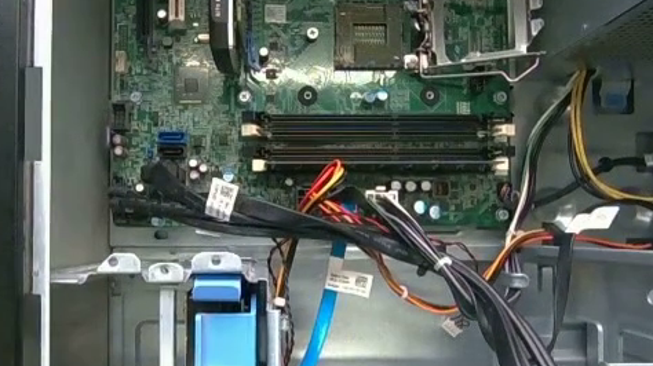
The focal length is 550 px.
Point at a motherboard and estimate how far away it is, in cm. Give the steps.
Location: (349, 32)
Endpoints: (113, 55), (470, 55)
Apparent size = 470 - 113 = 357 px
True size ~ 21.8 cm
Depth = focal length * true size / apparent size = 550 * 21.8 / 357 = 33.6 cm
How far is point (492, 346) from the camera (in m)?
0.26
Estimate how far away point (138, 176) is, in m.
0.33
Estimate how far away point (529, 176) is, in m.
0.33
